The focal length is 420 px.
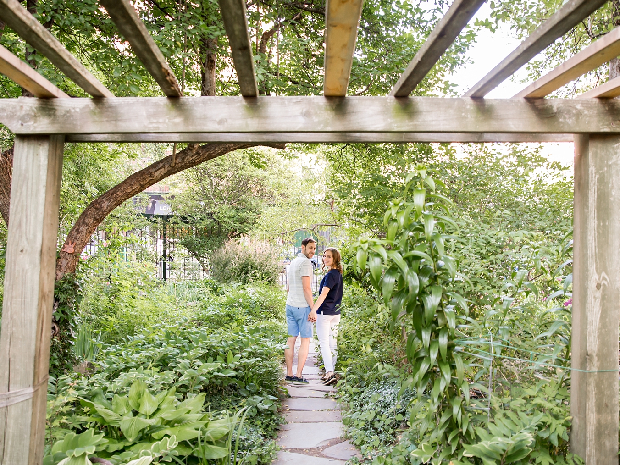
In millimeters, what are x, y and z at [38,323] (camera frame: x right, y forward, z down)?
(-1442, 2260, 486)

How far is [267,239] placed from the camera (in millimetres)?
12171

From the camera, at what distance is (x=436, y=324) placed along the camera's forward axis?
2.32 meters

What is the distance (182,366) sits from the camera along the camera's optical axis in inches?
132

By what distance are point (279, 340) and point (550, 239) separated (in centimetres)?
349

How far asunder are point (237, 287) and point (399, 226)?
23.7ft

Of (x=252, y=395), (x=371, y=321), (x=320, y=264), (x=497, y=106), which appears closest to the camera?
(x=497, y=106)

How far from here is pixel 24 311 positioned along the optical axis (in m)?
2.23

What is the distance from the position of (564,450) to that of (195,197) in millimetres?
12864

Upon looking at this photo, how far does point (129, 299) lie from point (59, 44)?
4.97 m

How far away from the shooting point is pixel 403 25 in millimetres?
4670

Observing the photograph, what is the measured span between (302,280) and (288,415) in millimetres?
1499

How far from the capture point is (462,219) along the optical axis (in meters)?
3.52

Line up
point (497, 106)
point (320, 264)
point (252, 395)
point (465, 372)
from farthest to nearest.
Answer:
point (320, 264)
point (252, 395)
point (465, 372)
point (497, 106)

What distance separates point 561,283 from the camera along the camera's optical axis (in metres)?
3.66

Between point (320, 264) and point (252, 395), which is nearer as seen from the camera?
point (252, 395)

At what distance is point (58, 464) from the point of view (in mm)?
2222

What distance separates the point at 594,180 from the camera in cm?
220

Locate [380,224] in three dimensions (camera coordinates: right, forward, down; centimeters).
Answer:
(84, 500, -10)

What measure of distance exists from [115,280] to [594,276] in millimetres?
6212

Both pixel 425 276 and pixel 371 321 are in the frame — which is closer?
pixel 425 276

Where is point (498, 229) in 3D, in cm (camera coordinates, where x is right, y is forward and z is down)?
(175, 393, -3)
